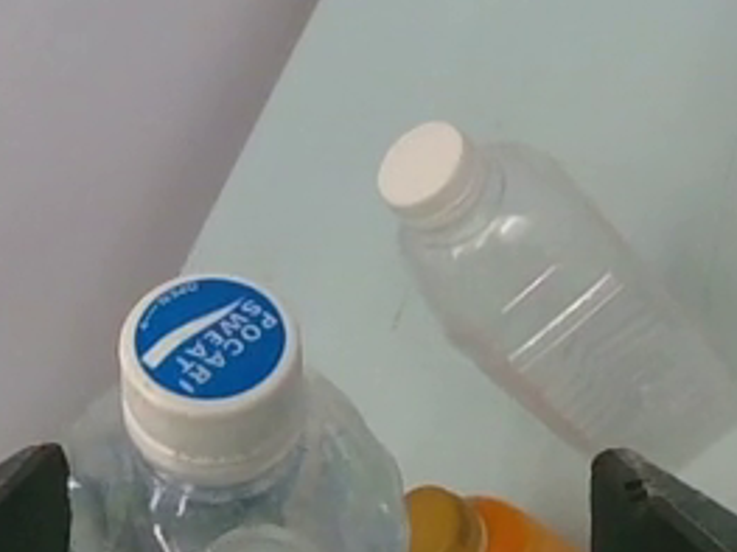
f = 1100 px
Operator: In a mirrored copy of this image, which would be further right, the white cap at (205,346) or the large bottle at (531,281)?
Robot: The white cap.
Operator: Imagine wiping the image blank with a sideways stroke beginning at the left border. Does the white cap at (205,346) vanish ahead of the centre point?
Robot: Yes.
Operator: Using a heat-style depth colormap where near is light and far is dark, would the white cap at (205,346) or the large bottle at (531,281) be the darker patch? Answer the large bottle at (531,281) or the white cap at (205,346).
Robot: The large bottle.
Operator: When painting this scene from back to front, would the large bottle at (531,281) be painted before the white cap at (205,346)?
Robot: Yes.
